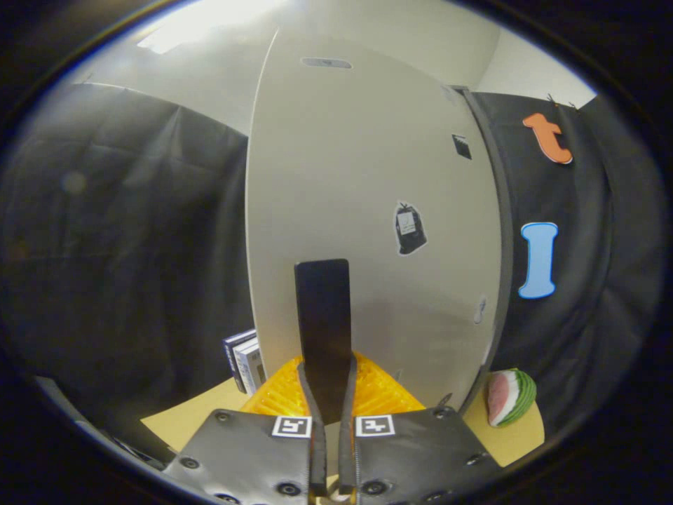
Question: How far does the camera sit from the spot at pixel (231, 362)?
1: 60.5 centimeters 2: 93.9 centimeters 3: 38.9 centimeters 4: 25.1 centimeters
Answer: 1

Question: How far does the camera sit from the spot at pixel (380, 400)?
1: 14.3 centimeters 2: 25.4 centimeters 3: 8.1 centimeters 4: 4.5 centimeters
Answer: 3

Question: How far does the camera sit from the spot at pixel (217, 390)?
1: 100.7 centimeters 2: 60.5 centimeters
Answer: 2

Question: How far does the camera sit from the spot at pixel (195, 257)?
1: 74.7 centimeters 2: 38.9 centimeters 3: 20.3 centimeters 4: 10.6 centimeters
Answer: 1

Question: How far does the camera sit from the spot at pixel (268, 418)?
1: 6.1 centimeters 2: 11.3 centimeters 3: 3.2 centimeters 4: 1.7 centimeters
Answer: 1

Question: How far does the camera sit from the spot at pixel (210, 337)?
1: 108.0 centimeters 2: 76.4 centimeters
Answer: 2

Question: At what distance from the camera does the spot at pixel (206, 203) appear?
1: 174.4 centimeters 2: 77.4 centimeters 3: 116.2 centimeters 4: 261.9 centimeters
Answer: 2

